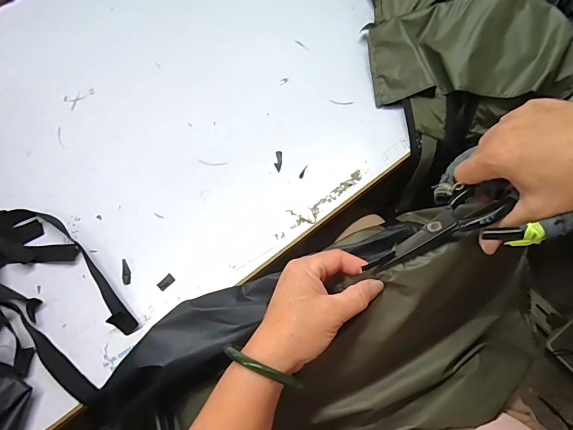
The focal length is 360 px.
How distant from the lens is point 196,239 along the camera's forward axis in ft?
1.423

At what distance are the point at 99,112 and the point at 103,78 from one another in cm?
6.3

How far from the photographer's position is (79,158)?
0.473m

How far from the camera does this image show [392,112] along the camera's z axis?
483 mm

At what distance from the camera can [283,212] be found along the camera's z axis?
0.440m

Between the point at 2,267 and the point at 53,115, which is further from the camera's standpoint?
the point at 53,115

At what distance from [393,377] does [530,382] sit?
979mm

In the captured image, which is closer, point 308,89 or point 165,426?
point 165,426

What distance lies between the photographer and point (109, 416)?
1.226 ft

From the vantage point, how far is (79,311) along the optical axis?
40.0cm

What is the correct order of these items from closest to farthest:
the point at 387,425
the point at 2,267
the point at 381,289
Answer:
the point at 381,289, the point at 387,425, the point at 2,267

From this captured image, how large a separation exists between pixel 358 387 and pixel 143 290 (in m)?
0.257

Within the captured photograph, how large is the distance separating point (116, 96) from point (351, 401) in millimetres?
494

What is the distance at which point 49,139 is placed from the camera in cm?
48.5

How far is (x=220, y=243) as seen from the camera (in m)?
0.430

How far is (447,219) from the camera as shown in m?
0.307

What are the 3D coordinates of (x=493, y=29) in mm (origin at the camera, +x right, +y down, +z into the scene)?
(253, -227, 435)

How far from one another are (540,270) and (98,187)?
134.2cm

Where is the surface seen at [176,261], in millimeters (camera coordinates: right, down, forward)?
(-131, 55, 422)

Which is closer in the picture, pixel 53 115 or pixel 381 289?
pixel 381 289

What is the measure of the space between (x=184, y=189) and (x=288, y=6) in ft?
1.155

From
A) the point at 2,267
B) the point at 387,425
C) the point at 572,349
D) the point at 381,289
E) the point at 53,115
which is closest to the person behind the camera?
the point at 381,289

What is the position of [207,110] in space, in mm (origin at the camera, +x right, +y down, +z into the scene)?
(-110, -146, 496)
